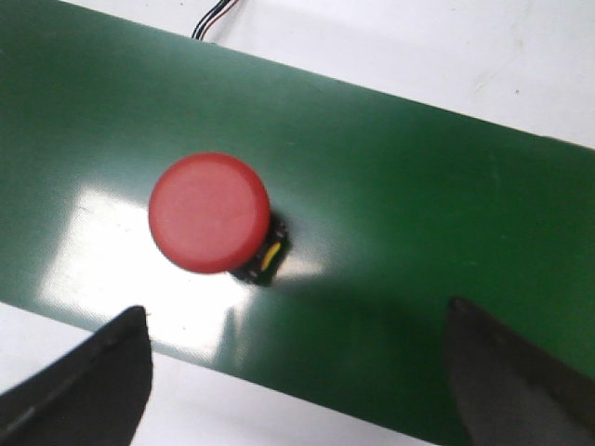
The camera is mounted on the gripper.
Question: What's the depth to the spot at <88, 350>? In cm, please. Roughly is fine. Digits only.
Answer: 9

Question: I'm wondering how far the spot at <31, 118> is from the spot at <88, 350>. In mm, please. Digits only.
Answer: 174

